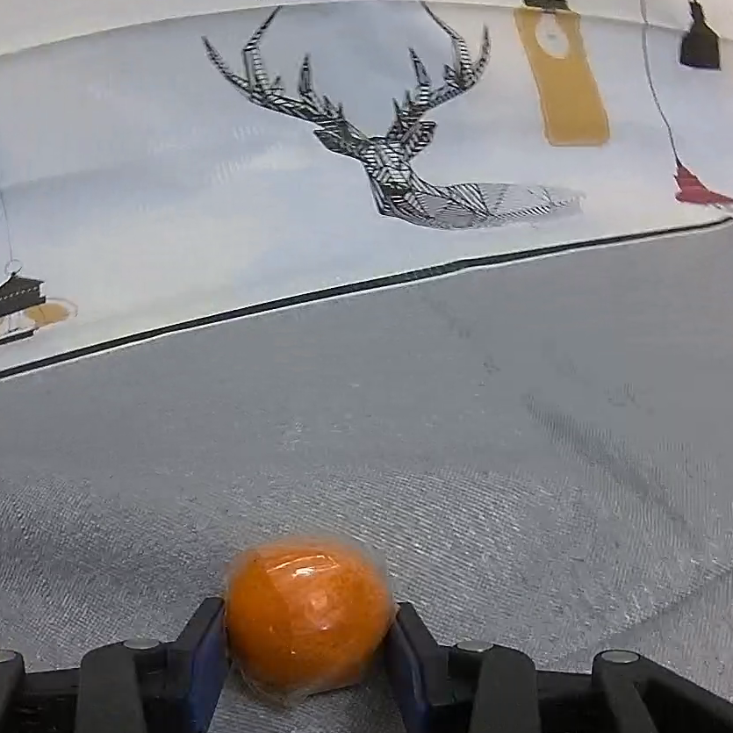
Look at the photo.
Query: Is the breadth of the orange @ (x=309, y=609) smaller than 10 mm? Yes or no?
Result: No
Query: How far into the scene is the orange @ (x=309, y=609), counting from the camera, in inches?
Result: 4.8 in or so.
